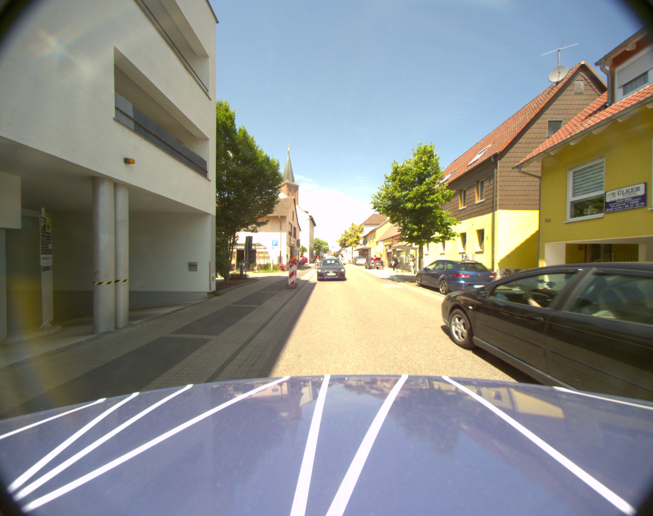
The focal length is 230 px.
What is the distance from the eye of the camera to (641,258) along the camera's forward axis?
9477 millimetres

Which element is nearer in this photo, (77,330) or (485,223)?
(77,330)

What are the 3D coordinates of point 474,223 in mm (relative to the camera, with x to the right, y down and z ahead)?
(9107, -2282, 14284)

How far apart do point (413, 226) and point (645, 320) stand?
37.3ft

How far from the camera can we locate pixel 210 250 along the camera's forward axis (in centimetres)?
804

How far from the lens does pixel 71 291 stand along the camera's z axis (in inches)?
314

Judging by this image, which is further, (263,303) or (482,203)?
(482,203)

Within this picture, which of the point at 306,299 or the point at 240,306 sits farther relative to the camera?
the point at 306,299

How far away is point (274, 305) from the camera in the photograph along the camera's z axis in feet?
25.4

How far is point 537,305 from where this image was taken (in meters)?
2.46

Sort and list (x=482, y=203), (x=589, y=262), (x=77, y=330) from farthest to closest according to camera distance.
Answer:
(x=482, y=203) > (x=589, y=262) > (x=77, y=330)

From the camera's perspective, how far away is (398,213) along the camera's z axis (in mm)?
14053

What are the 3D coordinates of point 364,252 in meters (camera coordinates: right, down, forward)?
(9.24, -2.02, 57.56)

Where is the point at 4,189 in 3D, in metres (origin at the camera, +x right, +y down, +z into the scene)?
(-5.96, -1.31, 4.23)

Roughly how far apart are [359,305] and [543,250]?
27.3ft

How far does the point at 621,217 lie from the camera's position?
6.95m

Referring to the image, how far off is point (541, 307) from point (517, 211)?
41.8 feet

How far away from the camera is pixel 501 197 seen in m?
12.1

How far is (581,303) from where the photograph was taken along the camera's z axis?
223cm

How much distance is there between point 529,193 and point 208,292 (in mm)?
15983

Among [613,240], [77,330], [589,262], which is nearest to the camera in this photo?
[77,330]

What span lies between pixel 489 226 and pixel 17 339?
18.0 metres

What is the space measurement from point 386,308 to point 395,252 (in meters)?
22.7
